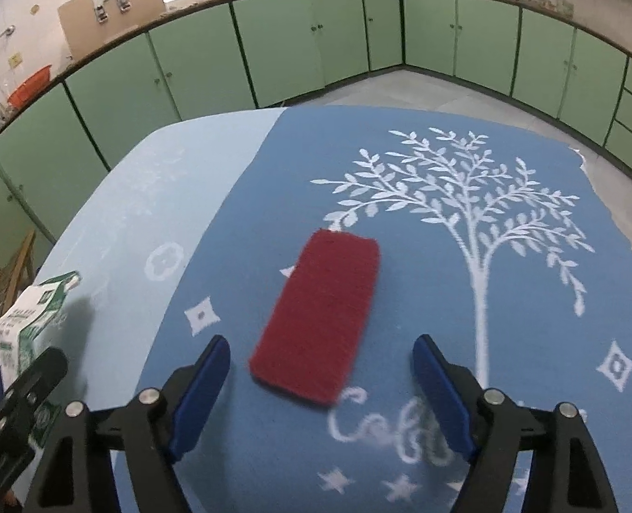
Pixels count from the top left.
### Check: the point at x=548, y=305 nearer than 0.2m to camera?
yes

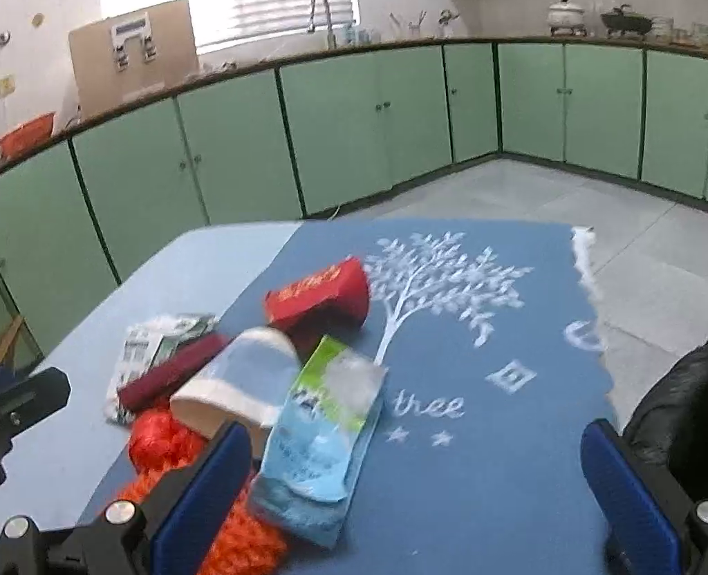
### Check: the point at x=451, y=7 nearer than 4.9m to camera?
yes

